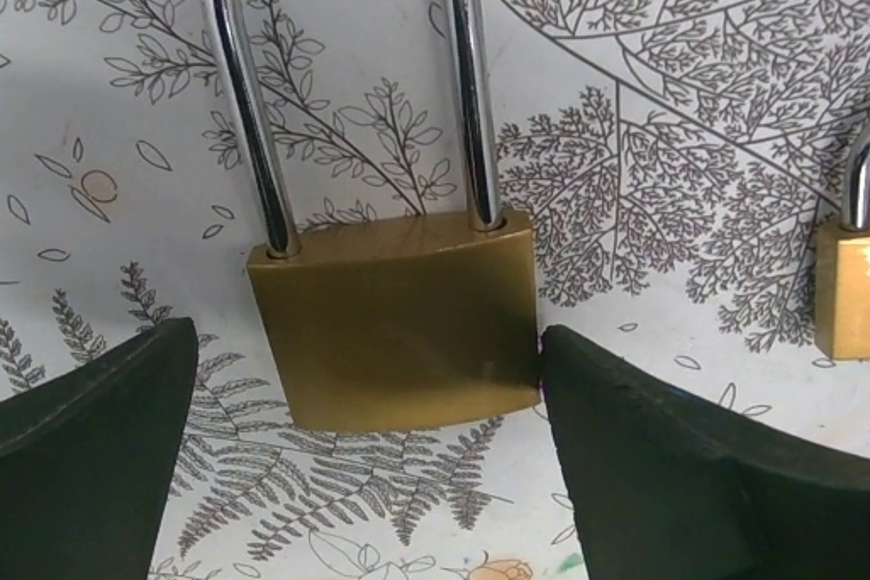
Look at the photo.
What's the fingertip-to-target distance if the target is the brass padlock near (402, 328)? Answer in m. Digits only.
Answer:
0.015
